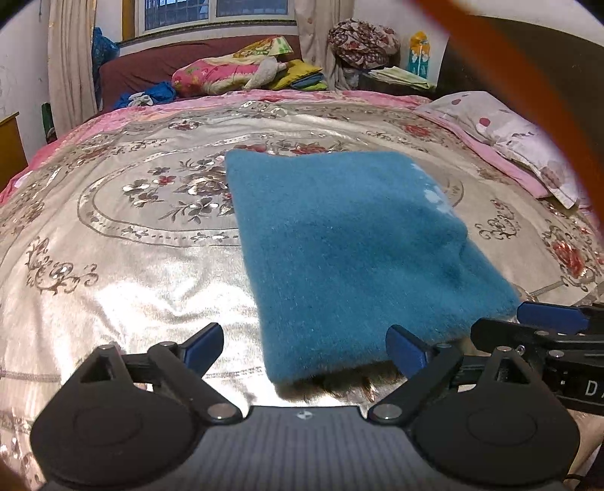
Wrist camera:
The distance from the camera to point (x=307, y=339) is 17.5 centimeters.
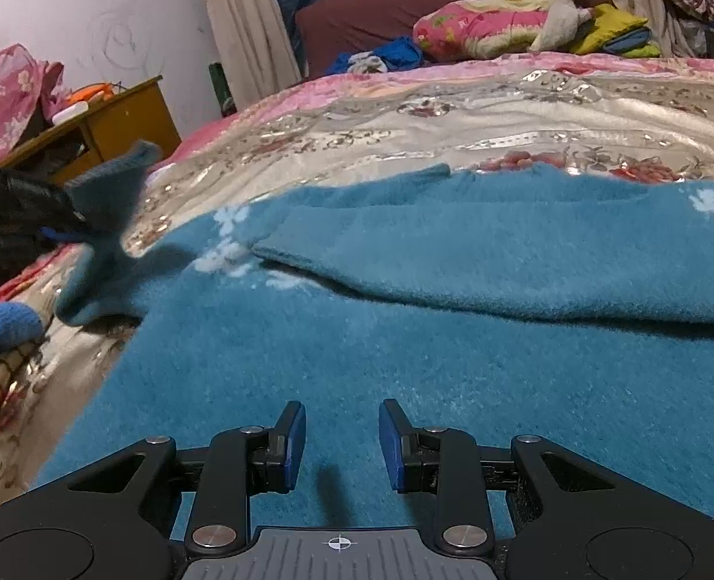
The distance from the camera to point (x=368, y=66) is 163.1 centimeters.
